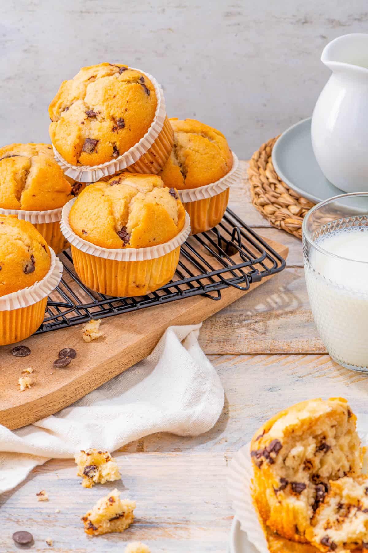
Q: Camera distance of the black wire cooling rack located at 187,281 (m)? Format: JSON
A: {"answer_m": 0.586}
Q: What's the real length of the cake crumb on table located at 109,515, longest dimension (m)? Format: JSON
A: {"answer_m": 0.027}
Q: How long is the white paper muffin liner located at 122,251, as best you can tell (m)? Format: JSON
A: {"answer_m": 0.070}
Q: Checking: how far is the cake crumb on table located at 109,515 from the white paper muffin liner located at 122,251 (m)? Format: JSON
A: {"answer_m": 0.163}
Q: Do you know how wide the chocolate chip muffin located at 302,462 is (m)? Format: JSON
A: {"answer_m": 0.064}
Q: Could you tell me how far apart the black wire cooling rack located at 187,281 and the chocolate chip muffin located at 302,462 really are (m)? Format: JSON
A: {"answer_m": 0.192}
Q: Is the chocolate chip muffin located at 302,462 or the white paper muffin liner located at 122,251 the nearer one? Format: JSON
A: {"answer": "chocolate chip muffin"}
